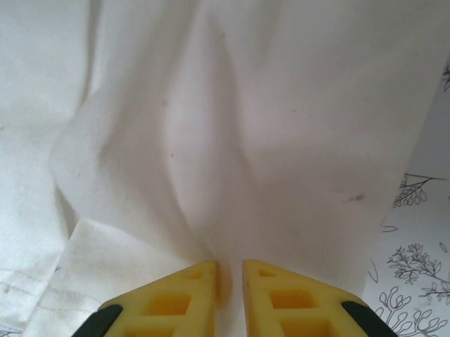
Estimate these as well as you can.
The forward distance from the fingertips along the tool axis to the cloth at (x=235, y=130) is 3.2 cm.
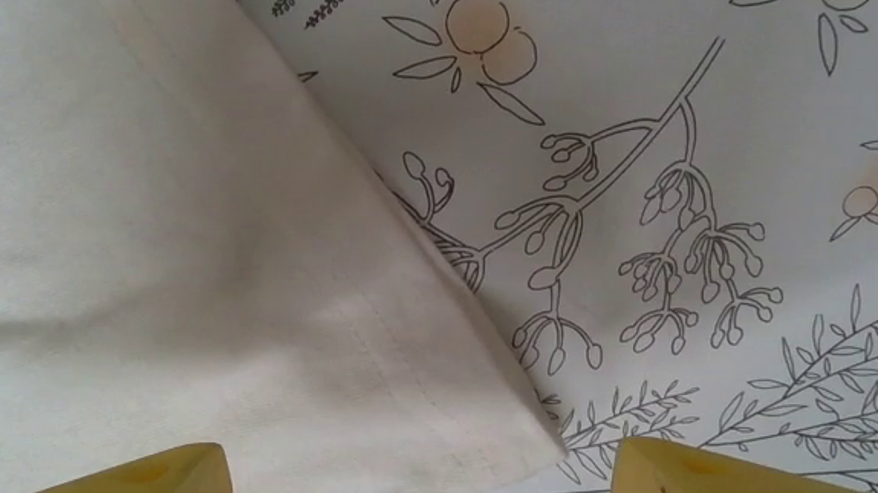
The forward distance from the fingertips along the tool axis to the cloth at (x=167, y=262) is 3.1 cm.
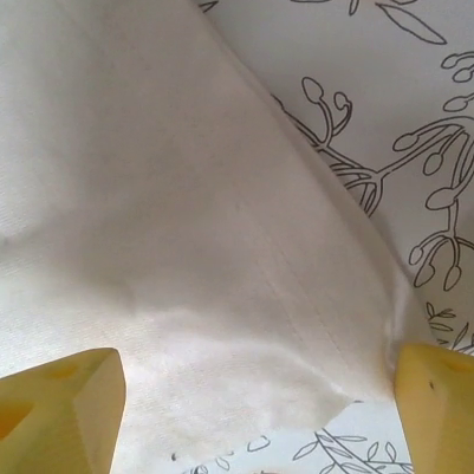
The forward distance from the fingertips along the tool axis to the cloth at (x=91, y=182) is 2.0 cm.
